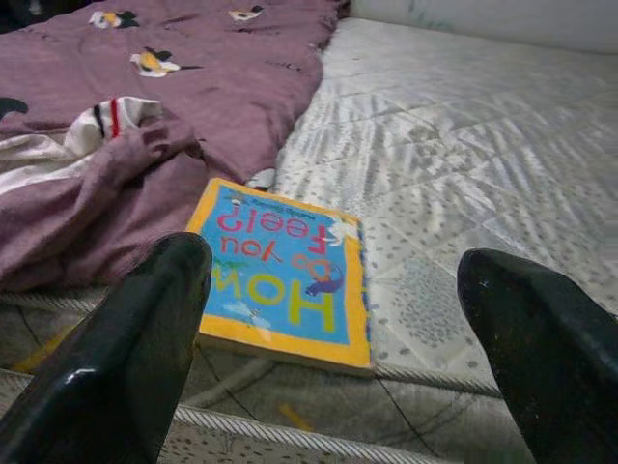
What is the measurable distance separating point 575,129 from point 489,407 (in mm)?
659

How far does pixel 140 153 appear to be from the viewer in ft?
1.118

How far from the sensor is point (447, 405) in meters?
0.289

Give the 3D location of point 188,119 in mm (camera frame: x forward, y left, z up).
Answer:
(529, 165, 153)

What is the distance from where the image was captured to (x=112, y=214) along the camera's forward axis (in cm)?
32.4

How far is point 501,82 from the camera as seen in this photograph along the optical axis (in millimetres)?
913

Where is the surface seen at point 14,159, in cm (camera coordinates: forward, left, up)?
(35.9, 27.0, 6.7)

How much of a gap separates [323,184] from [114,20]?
743mm

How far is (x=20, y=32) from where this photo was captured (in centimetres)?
78.2

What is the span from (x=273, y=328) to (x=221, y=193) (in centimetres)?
16.2

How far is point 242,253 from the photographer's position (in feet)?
1.104

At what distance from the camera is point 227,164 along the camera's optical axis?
0.428m

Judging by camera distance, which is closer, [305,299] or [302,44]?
[305,299]

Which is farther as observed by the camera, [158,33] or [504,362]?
[158,33]

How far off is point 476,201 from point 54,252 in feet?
1.467

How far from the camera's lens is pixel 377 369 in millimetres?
296
